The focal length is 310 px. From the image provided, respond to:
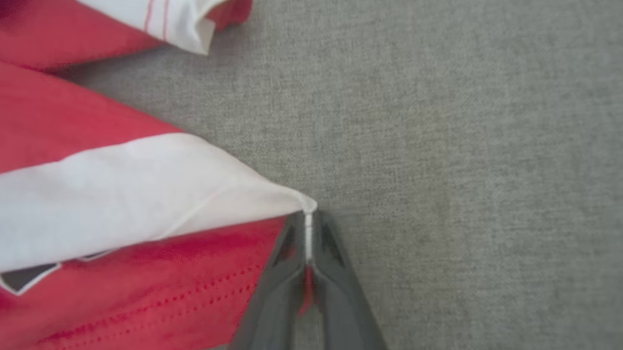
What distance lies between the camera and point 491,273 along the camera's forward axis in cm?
8.2

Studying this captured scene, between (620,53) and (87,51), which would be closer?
(620,53)

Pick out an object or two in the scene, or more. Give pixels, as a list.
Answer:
- garment (73,195)

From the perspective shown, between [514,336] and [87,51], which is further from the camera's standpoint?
[87,51]

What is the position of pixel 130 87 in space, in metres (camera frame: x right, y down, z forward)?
(-0.071, -0.034, 0.125)

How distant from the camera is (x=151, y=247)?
98 millimetres

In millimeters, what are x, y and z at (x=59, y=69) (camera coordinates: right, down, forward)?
(-100, -42, 126)

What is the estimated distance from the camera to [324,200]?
3.81 inches

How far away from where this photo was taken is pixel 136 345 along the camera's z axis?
0.094 m

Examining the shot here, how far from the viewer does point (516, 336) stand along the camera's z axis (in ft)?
0.251

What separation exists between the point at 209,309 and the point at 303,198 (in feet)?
0.151

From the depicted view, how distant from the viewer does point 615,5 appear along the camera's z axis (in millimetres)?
94

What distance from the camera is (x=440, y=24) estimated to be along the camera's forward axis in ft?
0.342

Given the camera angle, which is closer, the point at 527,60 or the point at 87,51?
the point at 527,60

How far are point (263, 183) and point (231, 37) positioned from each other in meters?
0.060

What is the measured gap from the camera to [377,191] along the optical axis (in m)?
0.094

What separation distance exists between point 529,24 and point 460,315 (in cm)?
9.3

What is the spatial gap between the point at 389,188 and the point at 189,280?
6.9 centimetres
